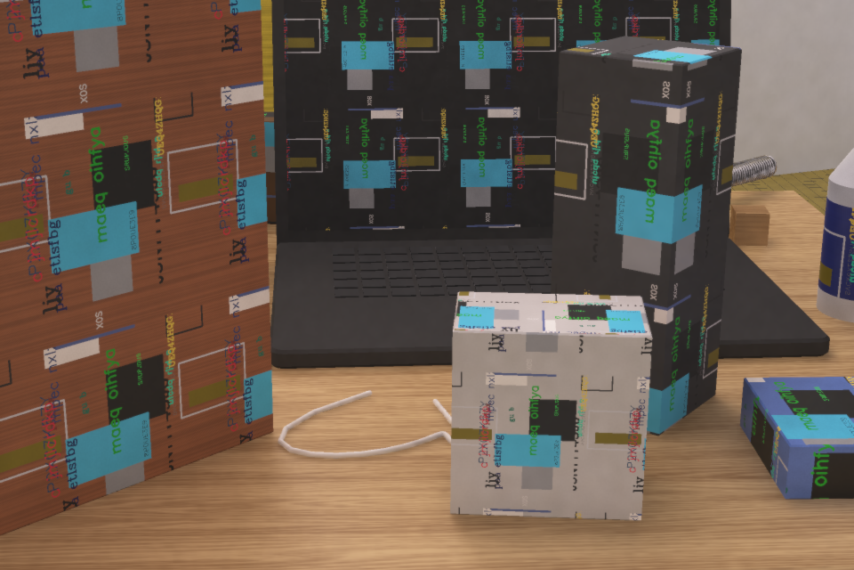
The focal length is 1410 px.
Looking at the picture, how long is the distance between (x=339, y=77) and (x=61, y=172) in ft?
1.456

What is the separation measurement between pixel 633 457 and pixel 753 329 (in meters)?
0.256

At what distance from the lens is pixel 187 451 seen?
712 mm

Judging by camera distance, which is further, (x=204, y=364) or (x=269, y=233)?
(x=269, y=233)

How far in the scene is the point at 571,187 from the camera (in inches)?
29.30

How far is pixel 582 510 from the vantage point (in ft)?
2.165

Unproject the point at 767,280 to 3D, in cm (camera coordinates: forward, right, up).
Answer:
(97.3, 23.5, 0.3)

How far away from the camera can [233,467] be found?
2.338ft

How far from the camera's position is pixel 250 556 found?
62.6 cm

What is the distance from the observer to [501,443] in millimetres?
652

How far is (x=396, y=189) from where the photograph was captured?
3.457 ft

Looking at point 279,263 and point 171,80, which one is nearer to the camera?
point 171,80

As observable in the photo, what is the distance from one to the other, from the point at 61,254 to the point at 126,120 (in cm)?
6.7

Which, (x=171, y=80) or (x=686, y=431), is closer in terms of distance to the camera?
(x=171, y=80)

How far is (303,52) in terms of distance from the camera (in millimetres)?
1039

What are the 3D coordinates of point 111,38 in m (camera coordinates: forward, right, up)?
(0.626, -0.140, 0.109)

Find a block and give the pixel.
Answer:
(749,224)

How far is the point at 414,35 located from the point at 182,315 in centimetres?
42.2
